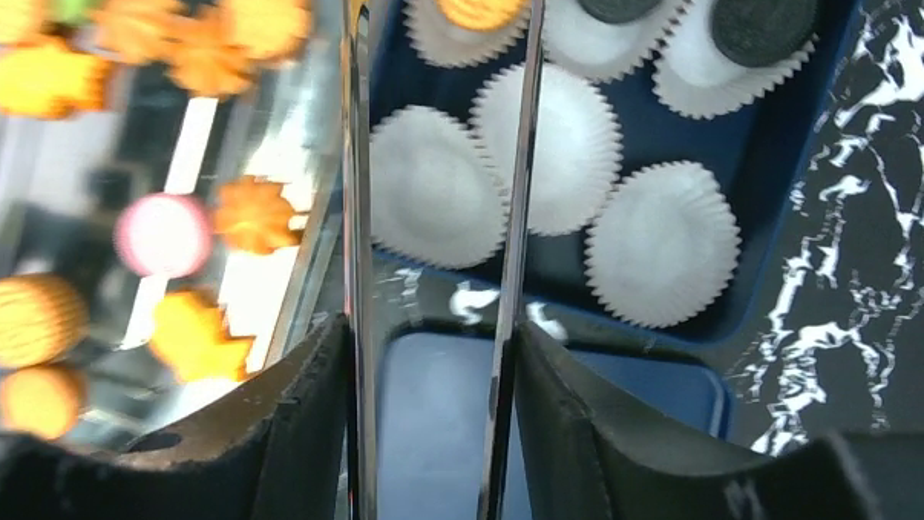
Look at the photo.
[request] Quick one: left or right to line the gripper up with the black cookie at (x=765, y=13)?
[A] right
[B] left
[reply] A
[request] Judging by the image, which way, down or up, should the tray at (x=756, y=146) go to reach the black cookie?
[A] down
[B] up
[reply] B
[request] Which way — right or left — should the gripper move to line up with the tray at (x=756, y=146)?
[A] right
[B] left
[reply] A
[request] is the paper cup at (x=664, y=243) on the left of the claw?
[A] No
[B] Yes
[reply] A
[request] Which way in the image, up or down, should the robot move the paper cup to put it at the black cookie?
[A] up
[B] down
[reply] A
